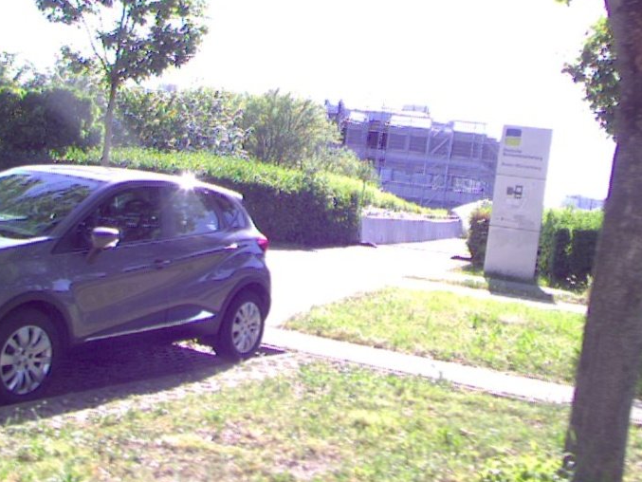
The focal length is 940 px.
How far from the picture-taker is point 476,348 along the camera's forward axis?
9.82m

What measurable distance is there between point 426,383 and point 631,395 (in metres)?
2.91

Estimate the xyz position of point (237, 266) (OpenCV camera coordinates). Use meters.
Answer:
(-0.73, 0.21, 8.10)

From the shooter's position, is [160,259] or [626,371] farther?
[160,259]

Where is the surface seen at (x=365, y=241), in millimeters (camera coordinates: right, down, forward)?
(1298, 8, 27617)

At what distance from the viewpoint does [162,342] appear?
24.3ft

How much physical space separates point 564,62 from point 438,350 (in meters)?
7.61

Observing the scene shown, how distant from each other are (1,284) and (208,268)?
2195 mm

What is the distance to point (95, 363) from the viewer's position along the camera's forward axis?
7.68 metres

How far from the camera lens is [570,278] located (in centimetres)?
2033

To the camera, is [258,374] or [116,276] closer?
[116,276]

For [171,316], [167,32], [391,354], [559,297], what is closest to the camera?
[171,316]

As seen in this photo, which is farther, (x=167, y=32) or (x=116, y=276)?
(x=167, y=32)

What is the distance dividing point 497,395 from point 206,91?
167 feet

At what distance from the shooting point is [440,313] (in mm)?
12153

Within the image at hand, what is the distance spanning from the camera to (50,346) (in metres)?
6.27

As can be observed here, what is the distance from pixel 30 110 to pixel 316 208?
847cm

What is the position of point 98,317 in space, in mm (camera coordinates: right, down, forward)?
(-1604, 528, 6696)

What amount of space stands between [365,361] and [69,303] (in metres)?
3.14

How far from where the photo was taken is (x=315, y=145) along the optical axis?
54186 millimetres

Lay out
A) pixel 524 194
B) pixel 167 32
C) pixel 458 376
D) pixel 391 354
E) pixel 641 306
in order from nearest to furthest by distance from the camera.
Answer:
pixel 641 306, pixel 458 376, pixel 391 354, pixel 167 32, pixel 524 194

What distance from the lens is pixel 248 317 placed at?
27.3 ft

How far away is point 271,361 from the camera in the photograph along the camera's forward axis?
26.4 ft
